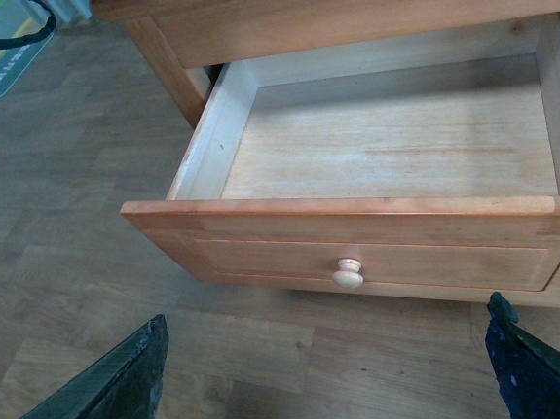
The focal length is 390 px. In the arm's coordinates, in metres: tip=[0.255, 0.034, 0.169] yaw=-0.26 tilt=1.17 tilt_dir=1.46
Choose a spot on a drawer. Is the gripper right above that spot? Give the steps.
Drawer: at (365, 206)
Where the gripper would land: below the picture
Offset right in the picture ≈ 0.009 m
Offset up in the picture ≈ 0.127 m
Picture right, in the arm's axes = (cos(yaw), sin(yaw)) = (cos(-0.26), sin(-0.26)) = (0.966, -0.257)
Picture up, in the arm's axes = (-sin(yaw), cos(yaw)) = (0.257, 0.966)
Move = offset right × picture right + offset up × picture up = 0.009 × (0.966, -0.257) + 0.127 × (0.257, 0.966) = (0.041, 0.120) m
New position = tip + move = (0.255, 0.034) + (0.041, 0.120) = (0.296, 0.154) m
Length of the move = √(0.041² + 0.120²) = 0.127 m
Lined up (within 0.02 m)? 0.127 ≥ 0.02, so no
